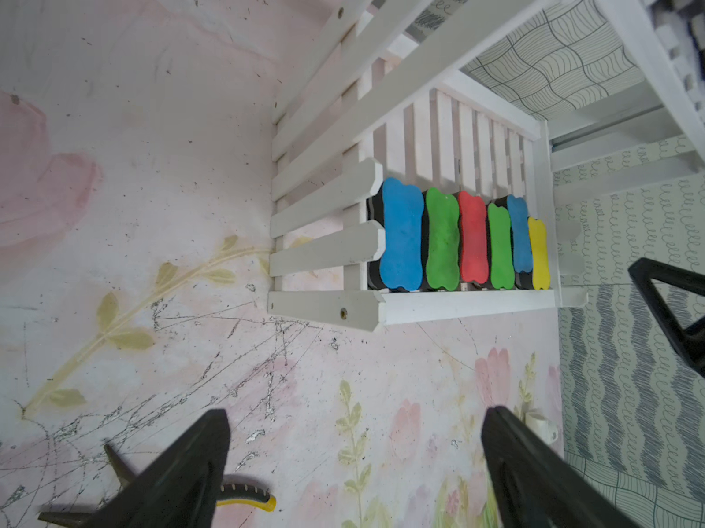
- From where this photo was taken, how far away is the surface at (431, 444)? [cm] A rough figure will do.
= 41
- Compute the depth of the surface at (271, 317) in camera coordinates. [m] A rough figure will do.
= 0.30
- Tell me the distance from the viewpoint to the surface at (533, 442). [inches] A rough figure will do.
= 3
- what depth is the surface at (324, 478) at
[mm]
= 318
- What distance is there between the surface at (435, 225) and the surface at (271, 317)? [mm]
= 181
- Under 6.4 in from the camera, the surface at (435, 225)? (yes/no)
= No
